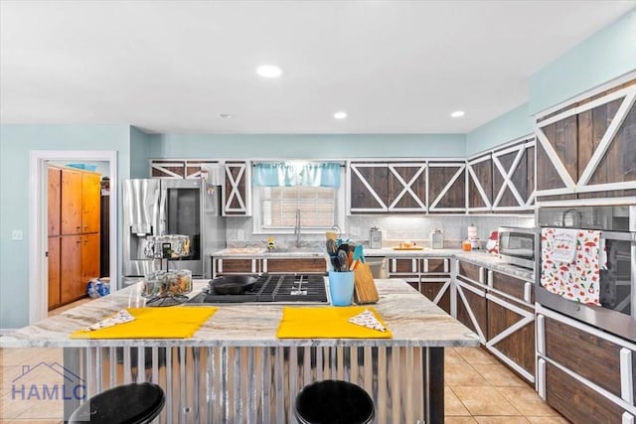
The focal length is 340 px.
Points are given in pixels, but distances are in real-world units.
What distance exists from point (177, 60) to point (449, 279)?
12.1ft

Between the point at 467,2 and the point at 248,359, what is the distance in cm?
212

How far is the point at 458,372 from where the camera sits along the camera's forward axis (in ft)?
10.2

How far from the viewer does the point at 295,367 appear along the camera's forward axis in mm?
1588

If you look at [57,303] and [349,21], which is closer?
[349,21]

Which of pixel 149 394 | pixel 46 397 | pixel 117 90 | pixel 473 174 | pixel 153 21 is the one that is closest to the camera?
pixel 149 394

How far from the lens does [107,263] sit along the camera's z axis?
6.45 m

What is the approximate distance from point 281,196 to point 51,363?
312 centimetres

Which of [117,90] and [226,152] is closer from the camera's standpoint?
[117,90]

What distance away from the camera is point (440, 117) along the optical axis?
3.92 metres

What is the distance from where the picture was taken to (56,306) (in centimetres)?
498

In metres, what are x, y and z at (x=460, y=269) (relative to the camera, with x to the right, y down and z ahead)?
(1.68, 0.68, 4.01)

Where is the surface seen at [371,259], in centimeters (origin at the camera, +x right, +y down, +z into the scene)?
(60, 54, 383)

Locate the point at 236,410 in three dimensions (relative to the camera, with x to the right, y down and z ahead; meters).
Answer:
(-0.38, 0.93, 1.59)

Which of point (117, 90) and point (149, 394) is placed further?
point (117, 90)

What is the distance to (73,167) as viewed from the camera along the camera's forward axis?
588cm

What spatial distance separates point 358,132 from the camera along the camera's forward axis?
15.0 feet

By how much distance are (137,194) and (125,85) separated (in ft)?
4.66

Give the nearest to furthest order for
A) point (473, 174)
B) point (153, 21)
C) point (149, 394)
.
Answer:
point (149, 394)
point (153, 21)
point (473, 174)

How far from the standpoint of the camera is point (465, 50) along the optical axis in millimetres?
2326

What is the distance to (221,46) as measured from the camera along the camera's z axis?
225 centimetres

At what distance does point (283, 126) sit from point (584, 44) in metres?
2.99

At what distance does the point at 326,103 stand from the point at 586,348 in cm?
280
